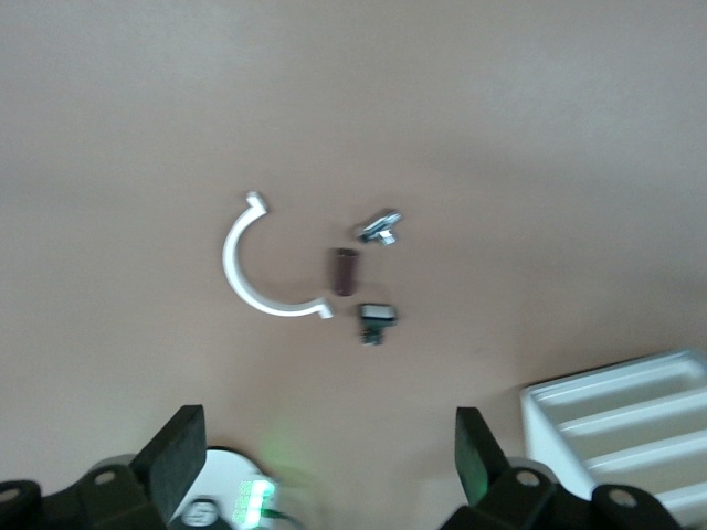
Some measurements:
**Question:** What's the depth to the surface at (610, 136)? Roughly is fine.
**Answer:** 0.55 metres.

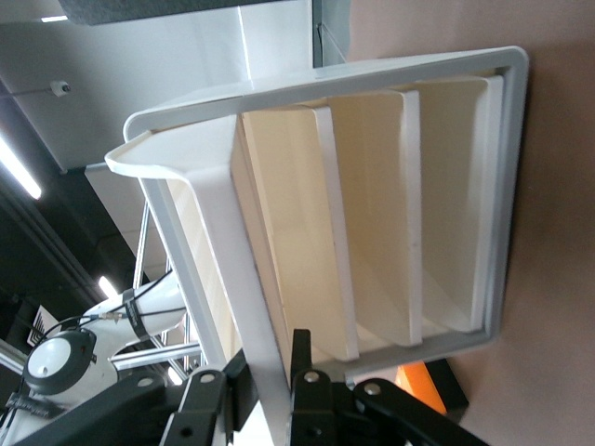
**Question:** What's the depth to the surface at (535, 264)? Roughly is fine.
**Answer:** 0.30 metres.

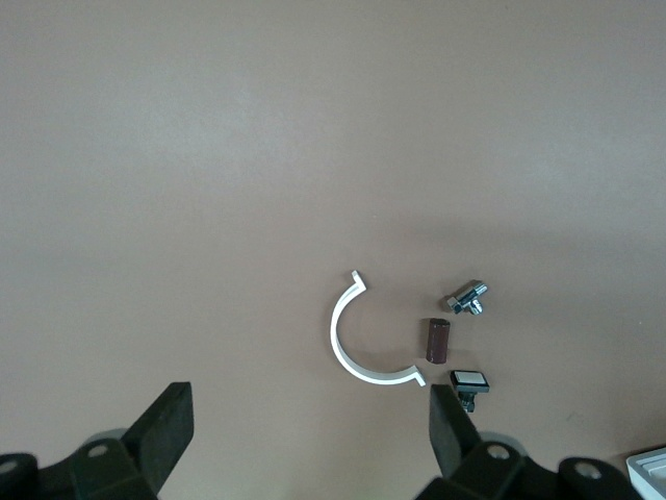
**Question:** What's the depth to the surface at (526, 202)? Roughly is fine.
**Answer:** 0.57 metres.

